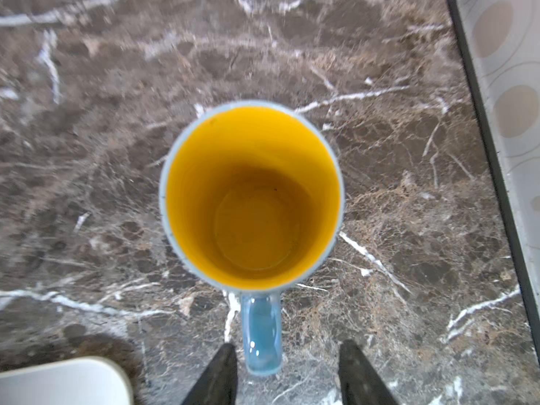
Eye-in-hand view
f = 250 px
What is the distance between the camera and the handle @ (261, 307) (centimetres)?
roughly 11.2 centimetres
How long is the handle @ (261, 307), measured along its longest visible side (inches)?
roughly 1.5 inches
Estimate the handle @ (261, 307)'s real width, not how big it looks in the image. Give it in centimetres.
roughly 1.8 centimetres
